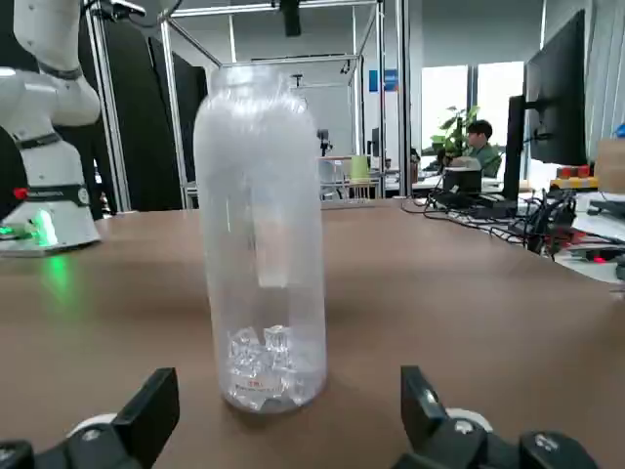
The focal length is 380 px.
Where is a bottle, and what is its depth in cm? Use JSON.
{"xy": [255, 142], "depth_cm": 23.6}
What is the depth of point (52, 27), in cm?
80.9
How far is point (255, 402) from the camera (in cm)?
27.0
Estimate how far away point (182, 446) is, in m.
0.25
